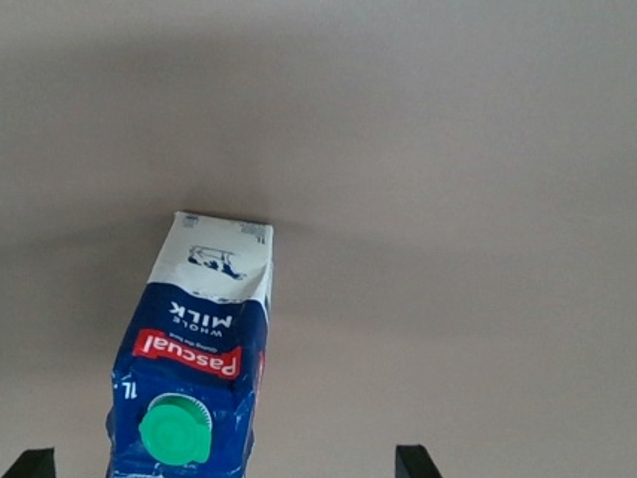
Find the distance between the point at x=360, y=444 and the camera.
53.2 centimetres
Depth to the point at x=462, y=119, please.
42.4 centimetres
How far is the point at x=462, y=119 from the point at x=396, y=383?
23.0 centimetres
